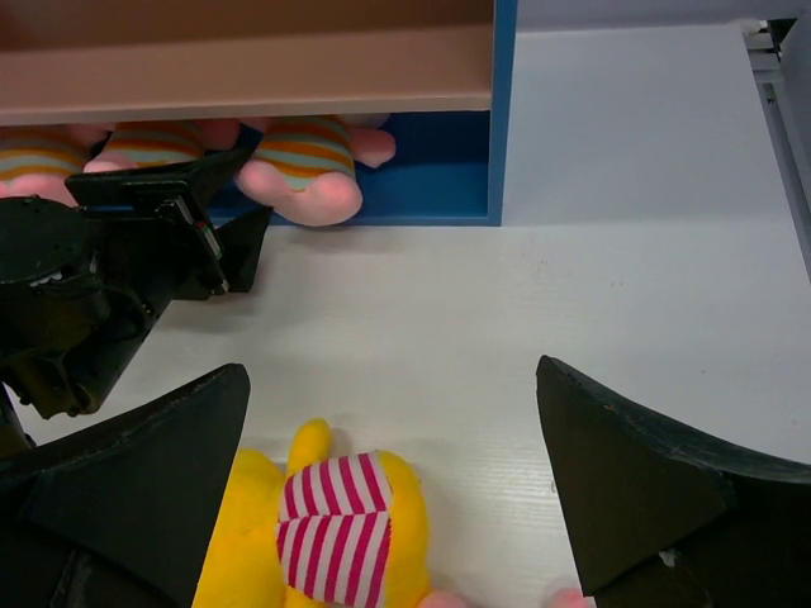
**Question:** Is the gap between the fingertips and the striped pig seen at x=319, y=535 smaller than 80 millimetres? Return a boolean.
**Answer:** False

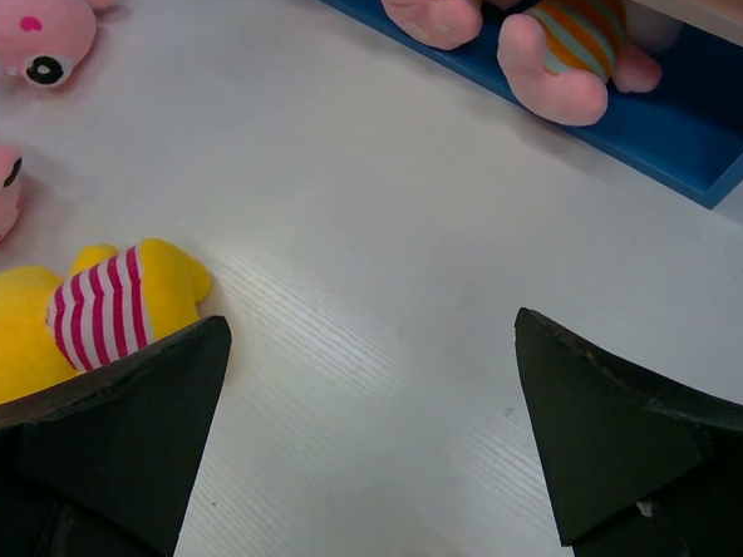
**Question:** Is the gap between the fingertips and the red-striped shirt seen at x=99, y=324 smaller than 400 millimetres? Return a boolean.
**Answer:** True

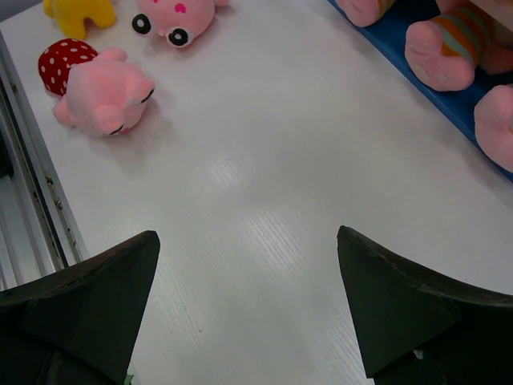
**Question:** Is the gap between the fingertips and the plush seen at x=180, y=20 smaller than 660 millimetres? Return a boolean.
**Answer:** True

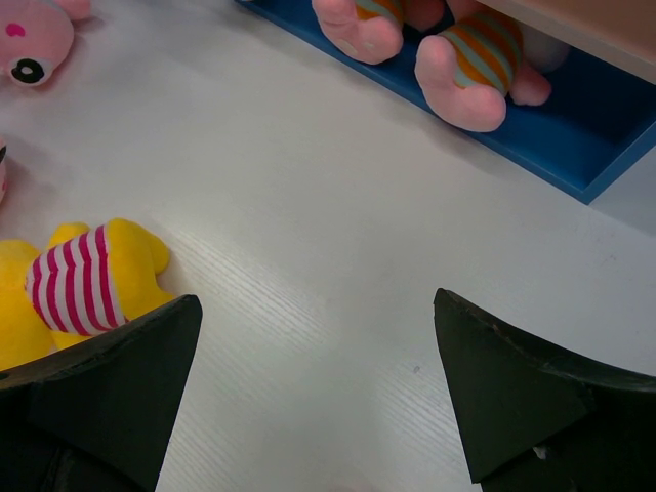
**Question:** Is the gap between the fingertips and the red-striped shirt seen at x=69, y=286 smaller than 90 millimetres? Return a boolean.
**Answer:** False

